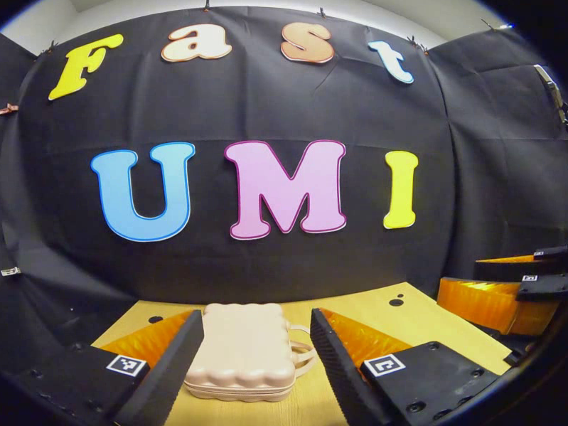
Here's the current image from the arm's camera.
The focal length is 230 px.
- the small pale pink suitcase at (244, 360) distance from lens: 28 centimeters
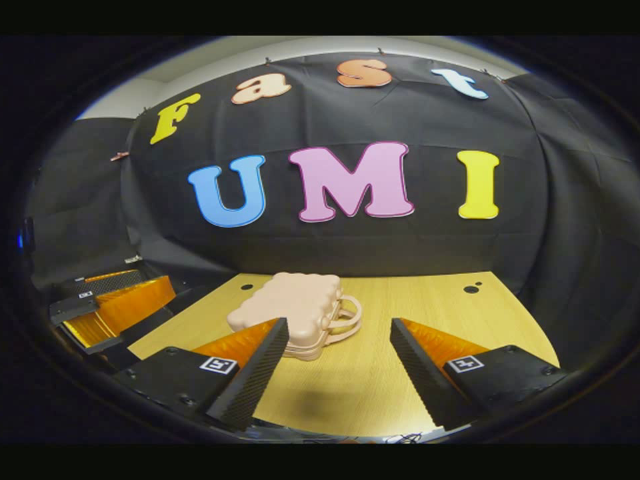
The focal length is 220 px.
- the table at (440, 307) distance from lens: 52 centimeters
